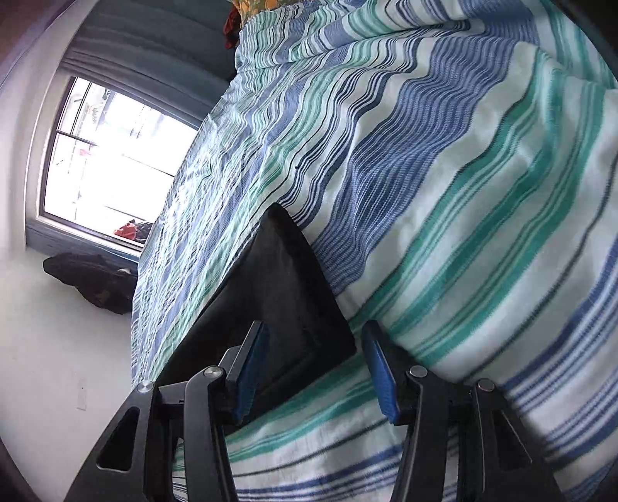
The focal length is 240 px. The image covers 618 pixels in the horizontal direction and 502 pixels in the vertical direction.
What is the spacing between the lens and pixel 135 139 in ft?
5.616

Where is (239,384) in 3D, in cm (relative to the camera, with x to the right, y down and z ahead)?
(-2.4, 4.1, 7.2)

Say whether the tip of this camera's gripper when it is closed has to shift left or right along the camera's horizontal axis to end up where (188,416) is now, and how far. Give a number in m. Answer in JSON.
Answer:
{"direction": "left", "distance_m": 0.035}

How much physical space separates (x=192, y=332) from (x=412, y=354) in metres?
0.207

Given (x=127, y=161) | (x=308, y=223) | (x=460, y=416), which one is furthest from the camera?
(x=127, y=161)

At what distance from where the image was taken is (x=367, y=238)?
0.121m

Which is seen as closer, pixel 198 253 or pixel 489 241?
pixel 489 241

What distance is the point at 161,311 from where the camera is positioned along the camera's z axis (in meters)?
0.527

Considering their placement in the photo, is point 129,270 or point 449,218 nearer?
point 449,218

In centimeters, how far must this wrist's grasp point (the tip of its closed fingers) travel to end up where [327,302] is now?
1.8

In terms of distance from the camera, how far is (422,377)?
0.067m

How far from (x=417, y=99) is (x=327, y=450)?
0.203 meters

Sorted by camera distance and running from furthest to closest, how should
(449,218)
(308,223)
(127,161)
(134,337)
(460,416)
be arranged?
(127,161) > (134,337) > (308,223) > (449,218) > (460,416)

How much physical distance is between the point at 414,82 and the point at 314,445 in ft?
0.739

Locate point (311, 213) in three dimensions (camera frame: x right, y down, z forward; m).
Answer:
(0.001, -0.036, 0.168)

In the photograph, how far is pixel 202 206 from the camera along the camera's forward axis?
1.619 ft

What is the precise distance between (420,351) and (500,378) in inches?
1.40

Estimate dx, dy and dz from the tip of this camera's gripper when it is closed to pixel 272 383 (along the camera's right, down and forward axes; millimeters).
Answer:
(-25, 38, 6)

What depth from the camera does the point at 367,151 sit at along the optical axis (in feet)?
0.430

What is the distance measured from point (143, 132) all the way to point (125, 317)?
2.022 metres

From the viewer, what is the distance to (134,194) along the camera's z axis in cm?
224.1

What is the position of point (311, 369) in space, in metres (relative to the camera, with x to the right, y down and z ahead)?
(0.001, 0.057, 0.122)

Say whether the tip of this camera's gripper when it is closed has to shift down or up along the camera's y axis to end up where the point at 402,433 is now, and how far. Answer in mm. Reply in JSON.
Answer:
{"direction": "down", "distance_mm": 33}

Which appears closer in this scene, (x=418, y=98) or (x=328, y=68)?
(x=418, y=98)

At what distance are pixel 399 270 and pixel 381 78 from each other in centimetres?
14.4

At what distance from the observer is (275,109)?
299 mm

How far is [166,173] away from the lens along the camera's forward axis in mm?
2135
